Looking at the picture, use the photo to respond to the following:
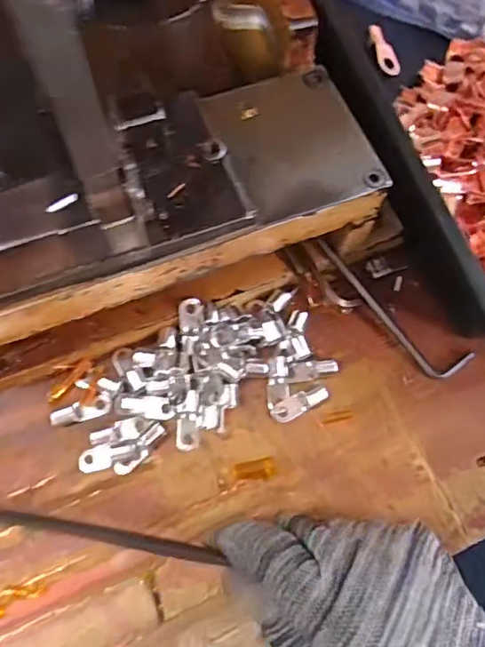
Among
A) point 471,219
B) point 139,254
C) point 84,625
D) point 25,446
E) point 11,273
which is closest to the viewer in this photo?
point 11,273

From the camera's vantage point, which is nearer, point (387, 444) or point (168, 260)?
point (168, 260)

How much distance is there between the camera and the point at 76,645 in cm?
25.2

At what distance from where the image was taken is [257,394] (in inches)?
11.78

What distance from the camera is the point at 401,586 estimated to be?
190 millimetres

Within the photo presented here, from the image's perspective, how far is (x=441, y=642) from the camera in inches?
7.41

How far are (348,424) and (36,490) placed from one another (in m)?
0.18

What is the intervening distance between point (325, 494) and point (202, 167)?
183 millimetres

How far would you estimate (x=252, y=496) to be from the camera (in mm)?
280

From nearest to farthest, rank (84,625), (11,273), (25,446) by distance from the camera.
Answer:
(11,273), (84,625), (25,446)

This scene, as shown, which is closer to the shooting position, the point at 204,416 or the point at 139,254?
the point at 139,254

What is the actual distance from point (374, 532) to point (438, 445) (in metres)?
0.10

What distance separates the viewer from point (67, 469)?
0.28 m

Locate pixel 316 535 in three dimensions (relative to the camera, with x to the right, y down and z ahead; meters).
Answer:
(0.031, 0.087, 0.212)

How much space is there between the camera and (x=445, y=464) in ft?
0.95

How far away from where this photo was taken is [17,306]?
225mm

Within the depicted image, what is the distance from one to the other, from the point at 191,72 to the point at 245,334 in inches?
5.51

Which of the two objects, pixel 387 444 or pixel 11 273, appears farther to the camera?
pixel 387 444

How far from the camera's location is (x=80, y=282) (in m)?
0.23

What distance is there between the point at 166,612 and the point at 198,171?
21.8cm

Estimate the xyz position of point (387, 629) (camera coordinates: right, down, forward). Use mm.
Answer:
(51, 108, 181)

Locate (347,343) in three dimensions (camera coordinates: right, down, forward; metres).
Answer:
(0.064, 0.012, 0.313)
